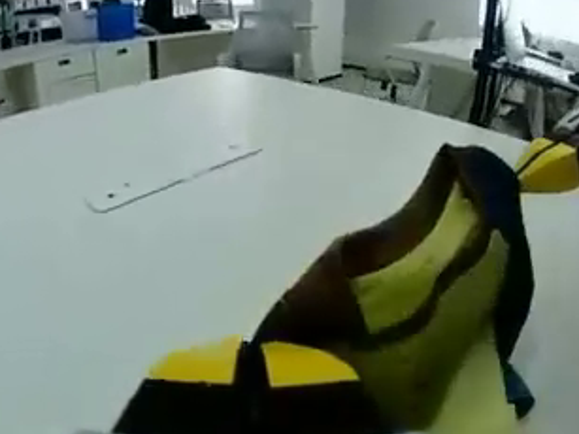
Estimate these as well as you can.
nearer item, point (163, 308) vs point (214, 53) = point (163, 308)
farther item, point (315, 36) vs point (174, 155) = point (315, 36)
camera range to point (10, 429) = 7.8 in
